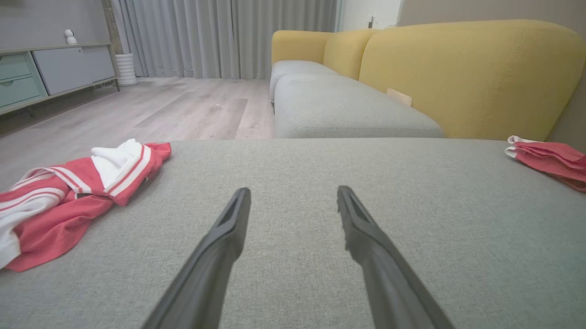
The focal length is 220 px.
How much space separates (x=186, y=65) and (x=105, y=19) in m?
1.079

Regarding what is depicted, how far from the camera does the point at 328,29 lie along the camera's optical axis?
3379 millimetres

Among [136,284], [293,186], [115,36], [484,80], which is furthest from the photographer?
[115,36]

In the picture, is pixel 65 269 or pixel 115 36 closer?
pixel 65 269

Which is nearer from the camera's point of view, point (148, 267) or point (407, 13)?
point (148, 267)

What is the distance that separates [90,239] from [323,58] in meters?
2.910

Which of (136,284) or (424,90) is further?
(424,90)

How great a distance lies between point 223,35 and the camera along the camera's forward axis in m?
3.280

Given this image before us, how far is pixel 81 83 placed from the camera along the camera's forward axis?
1.943 metres

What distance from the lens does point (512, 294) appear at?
0.662ft

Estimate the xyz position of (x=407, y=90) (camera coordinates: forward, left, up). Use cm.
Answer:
(104.4, -54.0, 39.7)

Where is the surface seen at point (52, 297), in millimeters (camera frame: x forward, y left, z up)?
(183, 213, -110)

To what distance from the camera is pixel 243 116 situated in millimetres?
1846

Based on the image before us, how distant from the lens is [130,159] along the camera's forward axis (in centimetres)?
30.6

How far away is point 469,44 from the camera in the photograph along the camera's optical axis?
71.4cm

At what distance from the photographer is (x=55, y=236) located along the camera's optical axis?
22.5cm

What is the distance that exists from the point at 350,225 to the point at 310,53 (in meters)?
2.993

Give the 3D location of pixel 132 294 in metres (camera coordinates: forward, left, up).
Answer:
(0.190, 0.141, -0.106)

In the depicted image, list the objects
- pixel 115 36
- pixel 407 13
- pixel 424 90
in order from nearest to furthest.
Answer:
pixel 424 90 → pixel 407 13 → pixel 115 36

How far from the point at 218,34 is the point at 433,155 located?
3770mm

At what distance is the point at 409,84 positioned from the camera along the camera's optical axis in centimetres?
102.5

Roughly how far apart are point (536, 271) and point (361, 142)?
1.093 feet

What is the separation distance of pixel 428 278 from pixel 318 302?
11.2 centimetres
